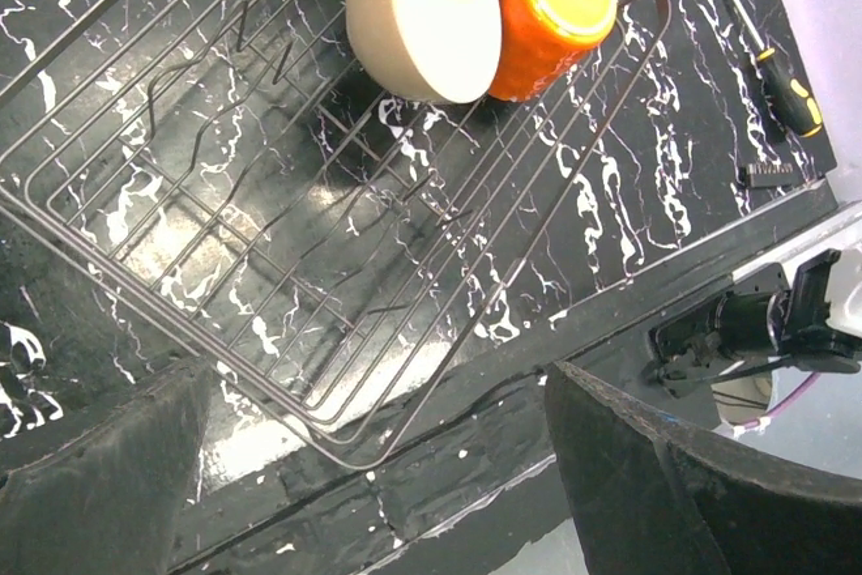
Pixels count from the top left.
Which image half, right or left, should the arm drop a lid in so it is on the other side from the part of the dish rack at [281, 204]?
Right.
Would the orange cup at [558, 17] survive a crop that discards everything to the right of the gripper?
No.
